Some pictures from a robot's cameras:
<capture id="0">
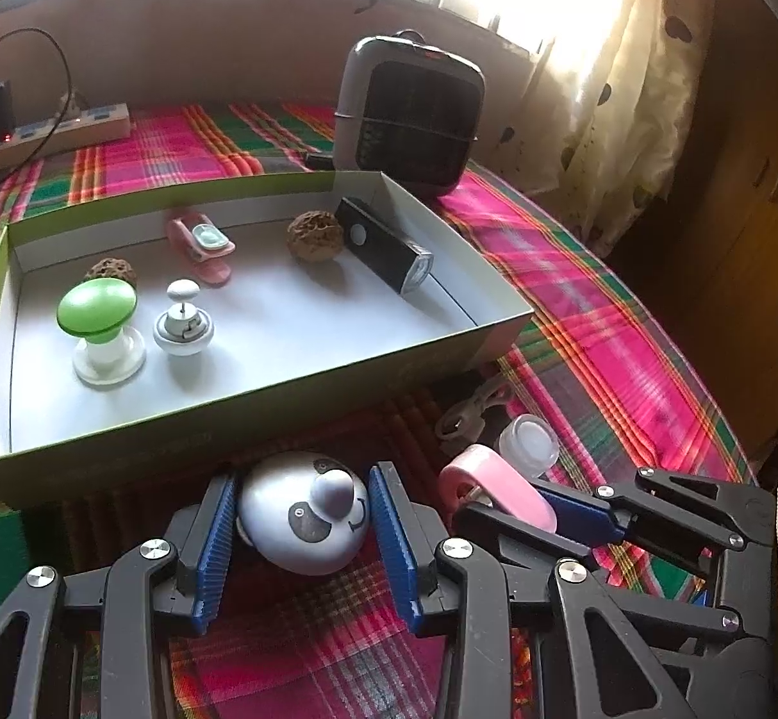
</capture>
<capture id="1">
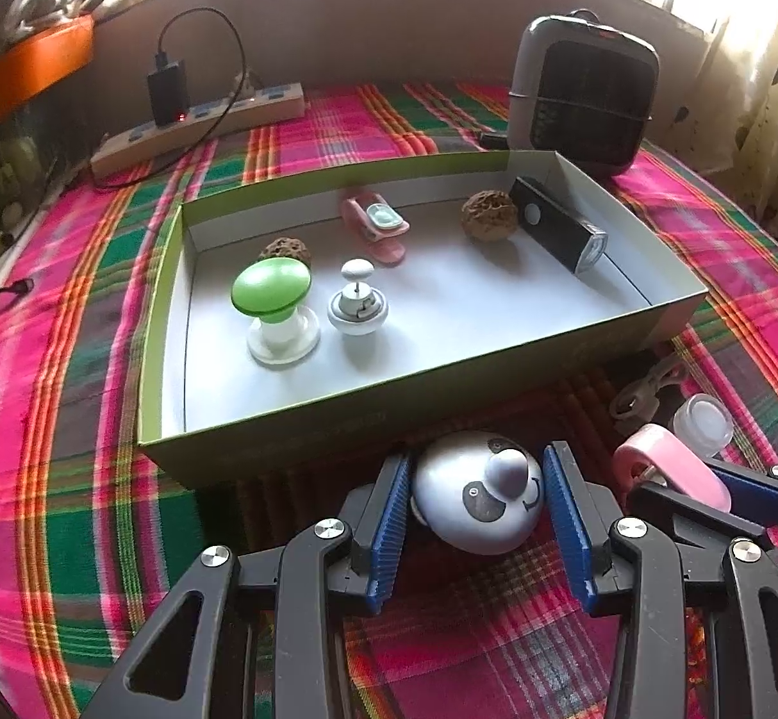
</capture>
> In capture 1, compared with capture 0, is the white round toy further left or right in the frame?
right
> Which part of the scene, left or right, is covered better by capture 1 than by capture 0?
left
